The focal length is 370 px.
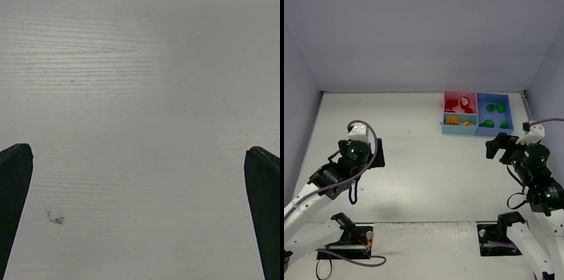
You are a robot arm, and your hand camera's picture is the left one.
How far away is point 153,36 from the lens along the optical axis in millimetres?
355

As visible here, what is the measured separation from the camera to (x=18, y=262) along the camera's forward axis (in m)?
0.34

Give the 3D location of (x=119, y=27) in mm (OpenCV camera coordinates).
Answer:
(-20, -111, 355)

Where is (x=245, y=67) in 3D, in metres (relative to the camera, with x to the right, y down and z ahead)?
(0.106, -0.073, 0.358)

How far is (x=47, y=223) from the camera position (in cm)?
34.2

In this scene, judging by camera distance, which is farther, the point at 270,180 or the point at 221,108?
the point at 221,108

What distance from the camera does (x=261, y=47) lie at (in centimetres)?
35.9

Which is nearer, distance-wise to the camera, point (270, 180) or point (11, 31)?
point (270, 180)

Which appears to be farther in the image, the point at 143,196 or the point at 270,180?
the point at 143,196

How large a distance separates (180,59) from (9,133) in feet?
0.58

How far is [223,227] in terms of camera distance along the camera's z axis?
0.35 metres

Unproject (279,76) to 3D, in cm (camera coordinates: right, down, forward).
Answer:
(14.0, -6.4, 35.8)

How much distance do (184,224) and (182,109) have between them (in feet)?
0.35

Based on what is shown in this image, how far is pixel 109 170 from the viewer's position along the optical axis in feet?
1.14

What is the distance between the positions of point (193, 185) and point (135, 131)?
0.07 m

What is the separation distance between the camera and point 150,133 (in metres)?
0.35

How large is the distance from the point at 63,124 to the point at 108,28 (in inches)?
4.09

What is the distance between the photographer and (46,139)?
34.6 centimetres

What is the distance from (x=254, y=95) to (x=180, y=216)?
0.453 ft

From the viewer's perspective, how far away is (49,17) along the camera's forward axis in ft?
1.16
